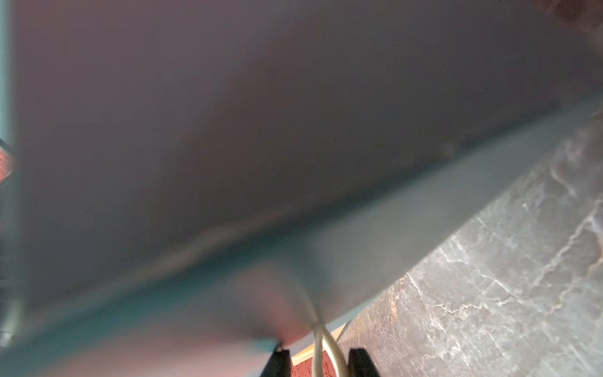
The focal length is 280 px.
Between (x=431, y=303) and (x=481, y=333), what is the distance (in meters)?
0.043

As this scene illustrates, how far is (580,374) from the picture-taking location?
106 millimetres

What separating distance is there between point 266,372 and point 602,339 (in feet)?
0.407

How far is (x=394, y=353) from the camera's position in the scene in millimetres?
286

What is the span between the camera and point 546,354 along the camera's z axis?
119 millimetres

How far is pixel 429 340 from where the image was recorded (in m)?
0.211

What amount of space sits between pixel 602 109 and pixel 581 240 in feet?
0.141

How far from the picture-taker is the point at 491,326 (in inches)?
5.77

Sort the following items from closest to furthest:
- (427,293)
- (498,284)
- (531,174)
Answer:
1. (531,174)
2. (498,284)
3. (427,293)

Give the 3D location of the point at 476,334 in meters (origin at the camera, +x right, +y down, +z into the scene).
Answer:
(0.106, 0.082, 0.160)

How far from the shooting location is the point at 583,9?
83 mm

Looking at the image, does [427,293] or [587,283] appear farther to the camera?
[427,293]

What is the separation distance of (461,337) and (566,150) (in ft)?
0.432

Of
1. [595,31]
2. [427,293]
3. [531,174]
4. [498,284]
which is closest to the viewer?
[595,31]

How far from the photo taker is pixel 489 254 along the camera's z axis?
13.7cm

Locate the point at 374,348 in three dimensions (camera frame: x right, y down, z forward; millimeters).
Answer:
(95, 192, 344)

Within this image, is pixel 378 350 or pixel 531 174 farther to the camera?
pixel 378 350

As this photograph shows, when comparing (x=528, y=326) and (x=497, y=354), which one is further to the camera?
(x=497, y=354)

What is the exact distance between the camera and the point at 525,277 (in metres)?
0.121

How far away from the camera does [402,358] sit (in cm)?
26.9

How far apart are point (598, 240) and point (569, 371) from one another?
0.199 feet

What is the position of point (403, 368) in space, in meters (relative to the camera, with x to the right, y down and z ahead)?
(0.105, 0.173, 0.272)
